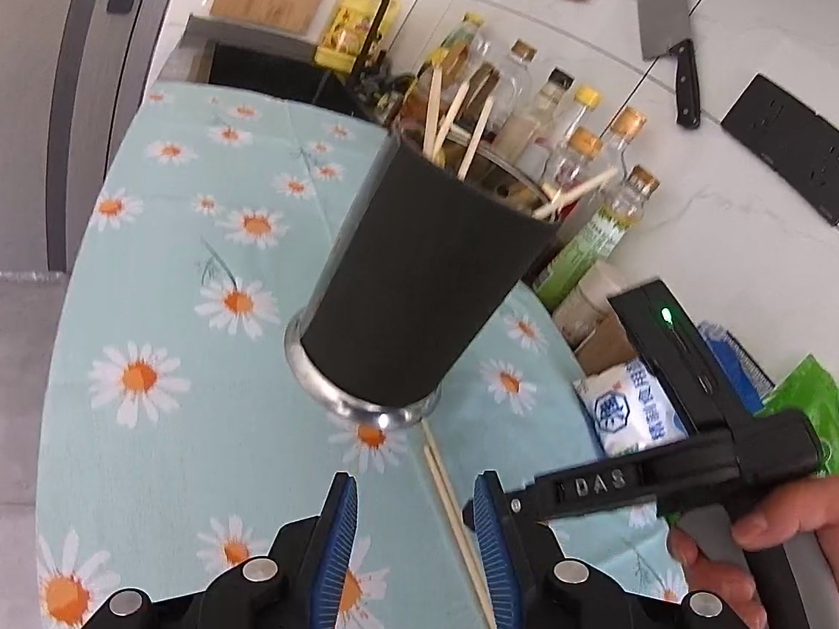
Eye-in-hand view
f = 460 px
Turn this photo 90° to the right: does the cleaver @ (671,34) end up above or below the dark cup @ (430,254)?
Below.
Which way should the cleaver @ (671,34) slide to get farther from the centre of the photo, right or left?
Right.
With y measured downward from the top of the image, whose center has the higher y number, the dark cup @ (430,254) or the chopstick @ (434,463)?
The chopstick.
Discarding the one that sits lower in the picture, which of the cleaver @ (671,34) or the chopstick @ (434,463) is kept?
The cleaver.
